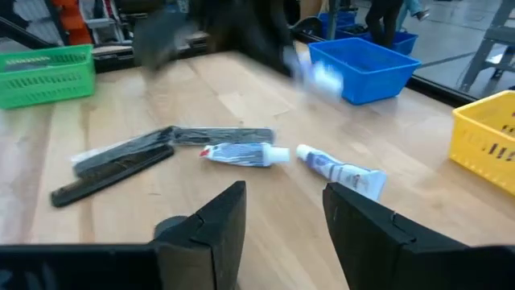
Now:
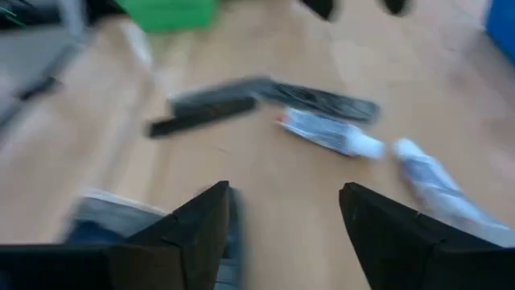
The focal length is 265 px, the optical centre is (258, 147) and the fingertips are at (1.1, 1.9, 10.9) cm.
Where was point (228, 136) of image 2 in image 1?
[155, 180]
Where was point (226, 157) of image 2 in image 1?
[161, 198]
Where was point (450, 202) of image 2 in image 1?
[346, 168]
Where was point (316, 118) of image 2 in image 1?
[233, 145]
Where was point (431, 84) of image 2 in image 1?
[300, 111]
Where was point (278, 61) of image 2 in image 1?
[176, 115]
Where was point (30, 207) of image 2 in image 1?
out of view
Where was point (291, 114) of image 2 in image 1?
[211, 148]
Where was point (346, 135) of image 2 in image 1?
[262, 150]
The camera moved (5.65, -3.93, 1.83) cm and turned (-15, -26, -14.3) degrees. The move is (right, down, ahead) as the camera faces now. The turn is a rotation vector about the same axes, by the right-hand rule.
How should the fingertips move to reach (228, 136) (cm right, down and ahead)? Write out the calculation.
Match in image 1: (155, 180)
Lens distortion: small
Without the rotation = (155, 180) rotated by (15, 26, 14.3) degrees = (283, 99)
Parallax in x = 283 - 228 = 55 px
Pixels from centre = 283 - 258 = 25 px
Depth = (focal length * move right - pixels from centre * move ahead) / parallax = (265 * 5.65 - 25 * 1.83) / 55 = (1497.25 - 45.75) / 55 = 1451.5 / 55 = 26.4 cm
Right of the camera = (x - centre x) * depth / focal length = (228 - 258) * 26.4 / 265 = -3.0 cm
Down from the camera = (y - centre y) * depth / focal length = (136 - 147) * 26.4 / 265 = -1.1 cm
From the fingertips = (right, down, depth) - fingertips = (-3.0, -1.1, 26.4) - (1.1, 1.9, 10.9) = (-4.1, -3.0, 15.5) cm
Would the fingertips close on that exact spot? no
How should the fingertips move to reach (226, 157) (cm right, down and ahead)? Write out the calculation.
Match in image 1: (161, 198)
Lens distortion: small
Without the rotation = (161, 198) rotated by (15, 26, 14.3) degrees = (285, 117)
Parallax in x = 285 - 226 = 59 px
Pixels from centre = 285 - 258 = 27 px
Depth = (focal length * move right - pixels from centre * move ahead) / parallax = (265 * 5.65 - 27 * 1.83) / 59 = (1497.25 - 49.41) / 59 = 1447.84 / 59 = 24.5 cm
Right of the camera = (x - centre x) * depth / focal length = (226 - 258) * 24.5 / 265 = -3.0 cm
Down from the camera = (y - centre y) * depth / focal length = (157 - 147) * 24.5 / 265 = 0.9 cm
From the fingertips = (right, down, depth) - fingertips = (-3.0, 0.9, 24.5) - (1.1, 1.9, 10.9) = (-4.1, -1.0, 13.6) cm
Would the fingertips close on that exact spot? no
